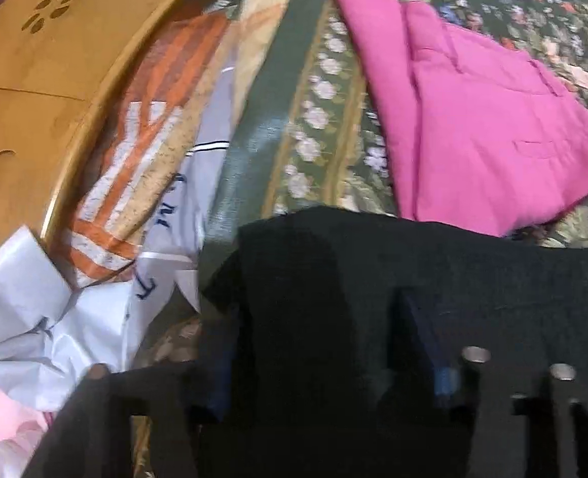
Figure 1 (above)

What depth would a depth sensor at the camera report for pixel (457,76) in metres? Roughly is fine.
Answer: 0.16
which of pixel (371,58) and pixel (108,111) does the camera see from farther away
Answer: pixel (108,111)
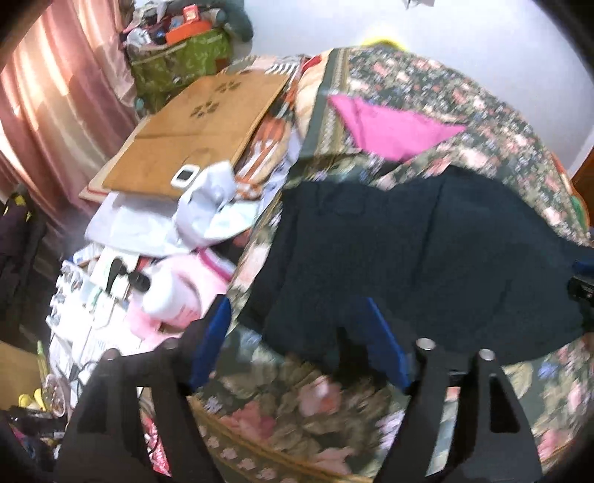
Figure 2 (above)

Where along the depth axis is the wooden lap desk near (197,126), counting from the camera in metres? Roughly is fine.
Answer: 0.43
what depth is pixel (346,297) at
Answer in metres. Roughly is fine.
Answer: 0.18
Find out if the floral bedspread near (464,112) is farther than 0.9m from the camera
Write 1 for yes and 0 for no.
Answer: 0
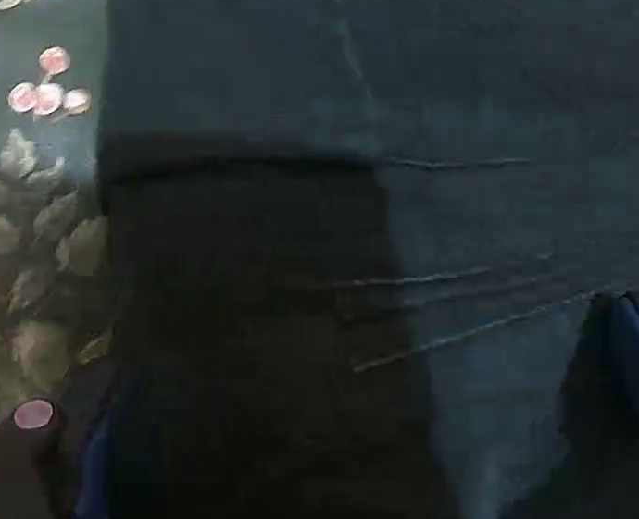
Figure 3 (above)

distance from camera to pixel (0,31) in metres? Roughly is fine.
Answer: 0.11
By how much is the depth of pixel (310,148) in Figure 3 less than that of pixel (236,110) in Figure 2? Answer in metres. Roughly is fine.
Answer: 0.35
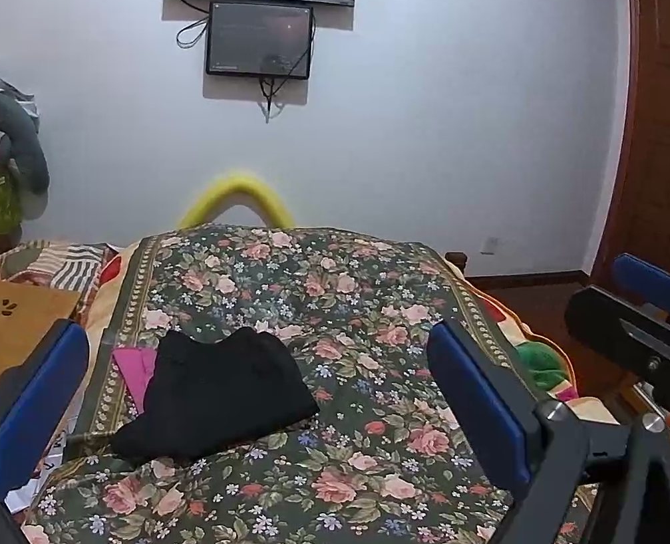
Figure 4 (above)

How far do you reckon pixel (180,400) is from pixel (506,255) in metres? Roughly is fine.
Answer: 2.00
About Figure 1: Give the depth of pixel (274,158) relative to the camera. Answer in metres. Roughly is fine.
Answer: 0.14
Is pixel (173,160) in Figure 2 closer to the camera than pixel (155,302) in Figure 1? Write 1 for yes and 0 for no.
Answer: 0
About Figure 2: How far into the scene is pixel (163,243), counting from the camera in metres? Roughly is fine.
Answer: 0.38
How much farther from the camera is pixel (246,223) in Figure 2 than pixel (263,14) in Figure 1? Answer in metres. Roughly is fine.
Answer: 0.18
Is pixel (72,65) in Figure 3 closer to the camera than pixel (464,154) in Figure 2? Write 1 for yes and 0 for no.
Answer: 1
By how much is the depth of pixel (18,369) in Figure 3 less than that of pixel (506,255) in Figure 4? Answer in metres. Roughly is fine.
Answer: 2.02
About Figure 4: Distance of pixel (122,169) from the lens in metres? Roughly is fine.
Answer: 1.47
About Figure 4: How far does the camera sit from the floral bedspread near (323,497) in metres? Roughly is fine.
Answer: 0.39
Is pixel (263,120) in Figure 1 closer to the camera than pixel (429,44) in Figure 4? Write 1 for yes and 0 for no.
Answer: 1
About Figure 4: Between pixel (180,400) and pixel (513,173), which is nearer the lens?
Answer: pixel (180,400)
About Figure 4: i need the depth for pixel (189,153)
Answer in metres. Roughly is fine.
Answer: 1.51
